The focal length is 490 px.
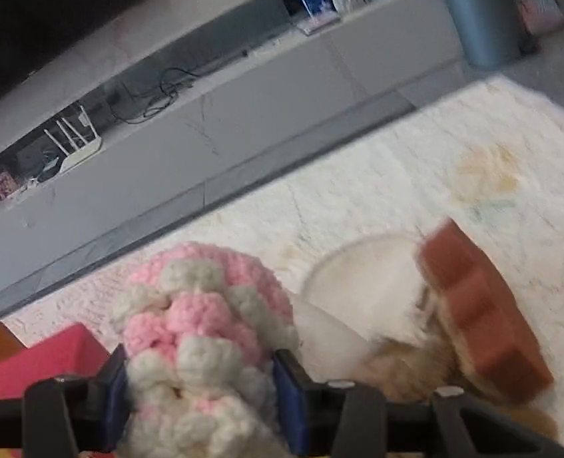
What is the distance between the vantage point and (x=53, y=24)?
158.1cm

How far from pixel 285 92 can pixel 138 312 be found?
1.639m

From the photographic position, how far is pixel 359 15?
1577 millimetres

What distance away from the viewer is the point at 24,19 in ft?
5.082

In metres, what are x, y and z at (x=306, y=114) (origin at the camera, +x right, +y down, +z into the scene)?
(0.093, -0.404, 1.737)

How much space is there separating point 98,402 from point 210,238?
497 mm

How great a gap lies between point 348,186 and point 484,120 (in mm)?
174

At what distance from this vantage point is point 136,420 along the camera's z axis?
103mm

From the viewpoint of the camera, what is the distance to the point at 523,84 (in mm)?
1344

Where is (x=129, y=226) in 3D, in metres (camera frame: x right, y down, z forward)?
(-0.578, -0.013, 1.841)

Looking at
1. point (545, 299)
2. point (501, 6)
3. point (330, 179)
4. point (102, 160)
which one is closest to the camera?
point (545, 299)

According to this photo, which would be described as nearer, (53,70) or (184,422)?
(184,422)

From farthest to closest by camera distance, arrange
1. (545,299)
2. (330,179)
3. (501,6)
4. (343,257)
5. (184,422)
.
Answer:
(501,6)
(330,179)
(343,257)
(545,299)
(184,422)

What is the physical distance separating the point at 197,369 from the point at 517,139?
455 mm

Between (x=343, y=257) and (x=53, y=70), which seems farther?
(x=53, y=70)

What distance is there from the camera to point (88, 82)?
5.952 feet

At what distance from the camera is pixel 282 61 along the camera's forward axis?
5.359 feet

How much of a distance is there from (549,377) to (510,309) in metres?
0.046

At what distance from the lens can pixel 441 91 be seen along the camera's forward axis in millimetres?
1542

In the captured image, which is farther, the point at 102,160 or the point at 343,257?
the point at 102,160

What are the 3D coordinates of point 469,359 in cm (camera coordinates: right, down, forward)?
(9.8, 6.5, 23.8)

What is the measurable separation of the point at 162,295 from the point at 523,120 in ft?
1.561

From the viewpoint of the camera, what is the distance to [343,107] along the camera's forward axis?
173.8 cm
